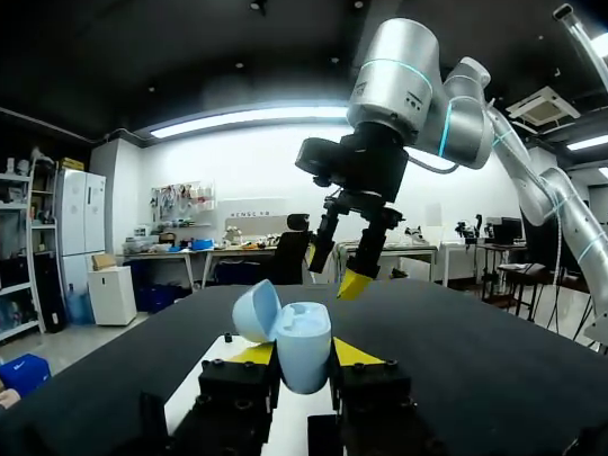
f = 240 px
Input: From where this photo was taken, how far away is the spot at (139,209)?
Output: 3.19 m
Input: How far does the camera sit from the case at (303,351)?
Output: 0.09 m
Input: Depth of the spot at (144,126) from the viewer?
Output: 2.76 m
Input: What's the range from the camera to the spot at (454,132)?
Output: 0.25 m
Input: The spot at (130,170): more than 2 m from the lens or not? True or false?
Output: true
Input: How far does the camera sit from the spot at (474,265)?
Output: 2.87 m
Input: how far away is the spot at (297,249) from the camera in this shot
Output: 2.10 m
